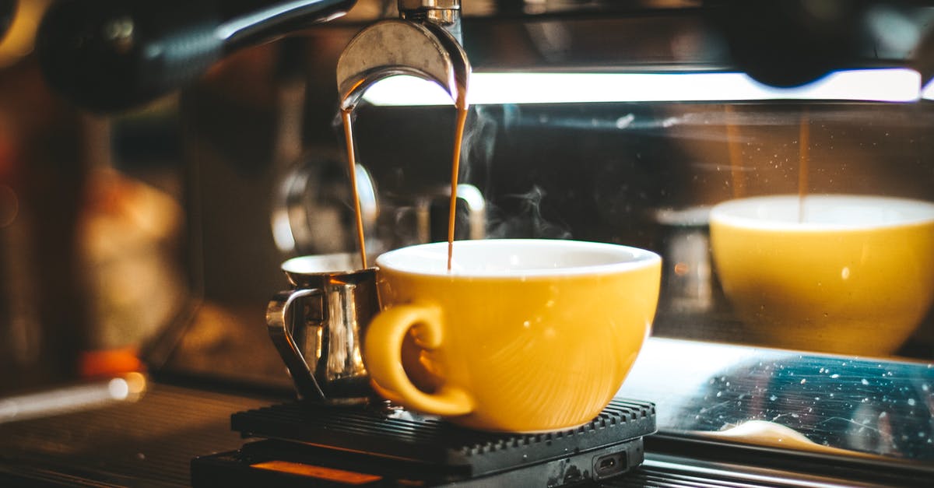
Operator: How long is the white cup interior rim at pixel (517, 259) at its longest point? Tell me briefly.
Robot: Estimated 11 cm.
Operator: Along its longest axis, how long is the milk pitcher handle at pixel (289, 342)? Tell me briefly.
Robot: Probably 4 cm.
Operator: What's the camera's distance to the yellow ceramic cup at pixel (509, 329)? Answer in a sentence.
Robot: That's 52 cm.
